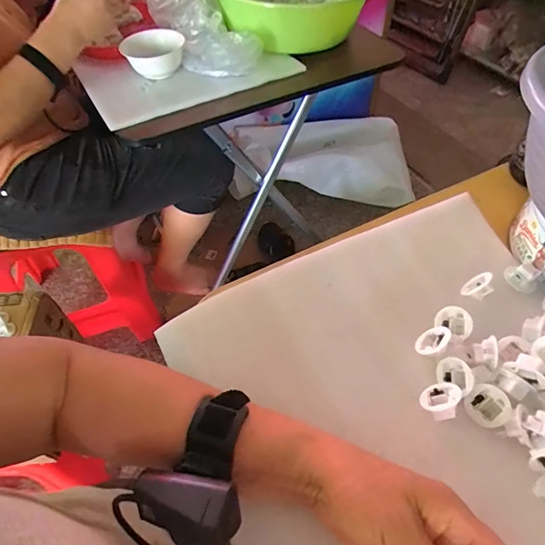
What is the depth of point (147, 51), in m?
0.73
